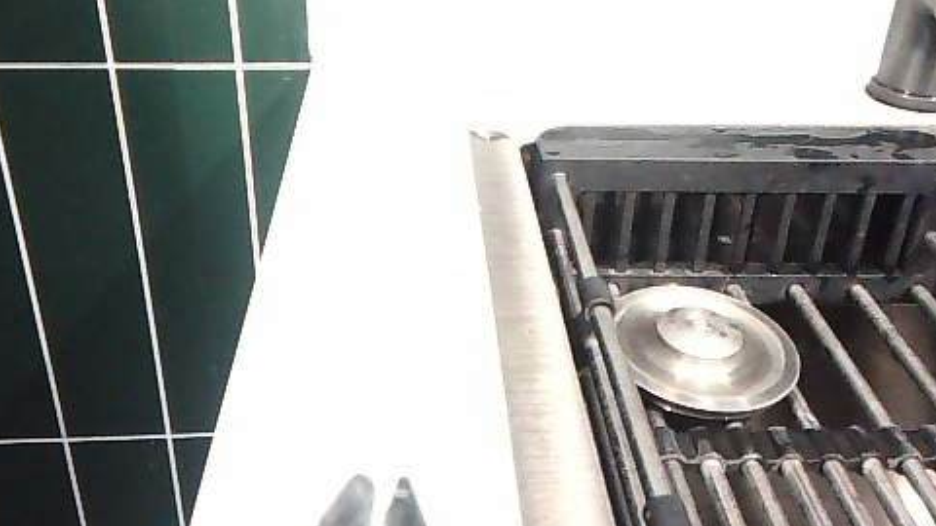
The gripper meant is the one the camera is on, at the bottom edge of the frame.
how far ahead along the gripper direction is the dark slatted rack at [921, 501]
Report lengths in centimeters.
16.9cm
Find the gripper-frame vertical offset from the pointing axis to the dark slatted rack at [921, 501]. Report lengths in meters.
down: 0.200m
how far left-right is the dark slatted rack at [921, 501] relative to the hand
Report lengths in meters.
right: 0.180m
